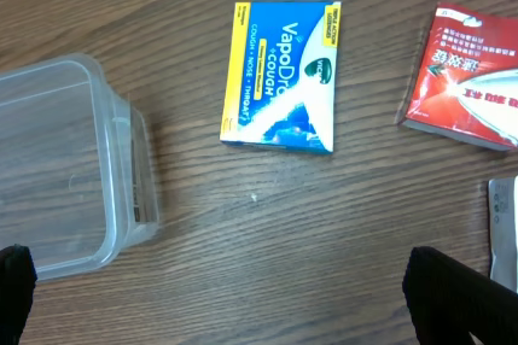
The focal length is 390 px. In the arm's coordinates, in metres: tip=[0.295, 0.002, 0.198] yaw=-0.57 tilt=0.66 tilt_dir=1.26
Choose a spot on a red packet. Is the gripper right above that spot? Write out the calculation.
Red packet: at (484, 51)
Going straight down, the gripper lands at: (269, 228)
Gap right in the image ≈ 0.147 m
Gap up in the image ≈ 0.118 m
Image right, in the arm's axes = (cos(yaw), sin(yaw)) = (cos(-0.57), sin(-0.57)) = (0.842, -0.540)
Image up, in the arm's axes = (-sin(yaw), cos(yaw)) = (0.540, 0.842)
Move = gap right * image right + gap up * image up = 0.147 * (0.842, -0.540) + 0.118 * (0.540, 0.842) = (0.187, 0.020) m
Goal = tip + move = (0.295, 0.002) + (0.187, 0.020) = (0.482, 0.022) m
Length of the move = sqrt(0.187^2 + 0.020^2) = 0.188 m
Lined up (within 0.02 m)? 0.188 >= 0.02, so no
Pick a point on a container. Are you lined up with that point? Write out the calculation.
Container: at (15, 151)
Going straight down, the gripper lands at: (269, 228)
Gap right in the image ≈ -0.231 m
Gap up in the image ≈ 0.064 m
Image right, in the arm's axes = (cos(yaw), sin(yaw)) = (cos(-0.57), sin(-0.57)) = (0.842, -0.540)
Image up, in the arm's axes = (-sin(yaw), cos(yaw)) = (0.540, 0.842)
Move = gap right * image right + gap up * image up = -0.231 * (0.842, -0.540) + 0.064 * (0.540, 0.842) = (-0.160, 0.179) m
Goal = tip + move = (0.295, 0.002) + (-0.160, 0.179) = (0.135, 0.181) m
Length of the move = sqrt((-0.160)^2 + 0.179^2) = 0.240 m
Lined up (within 0.02 m)? 0.240 >= 0.02, so no
